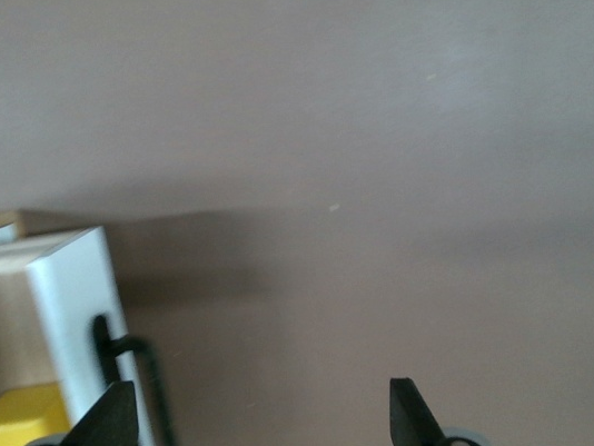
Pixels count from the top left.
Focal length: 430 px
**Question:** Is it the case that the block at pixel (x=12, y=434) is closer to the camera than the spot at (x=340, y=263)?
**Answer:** yep

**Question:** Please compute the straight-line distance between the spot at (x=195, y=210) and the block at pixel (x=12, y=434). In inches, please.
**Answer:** approx. 9.1 in

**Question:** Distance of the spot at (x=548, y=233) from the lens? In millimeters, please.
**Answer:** approx. 440 mm

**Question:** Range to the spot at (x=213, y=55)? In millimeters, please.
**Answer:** approx. 399 mm

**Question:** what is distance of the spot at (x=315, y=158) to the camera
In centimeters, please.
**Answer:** approx. 42.1 cm

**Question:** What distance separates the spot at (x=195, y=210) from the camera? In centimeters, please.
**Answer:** approx. 43.0 cm

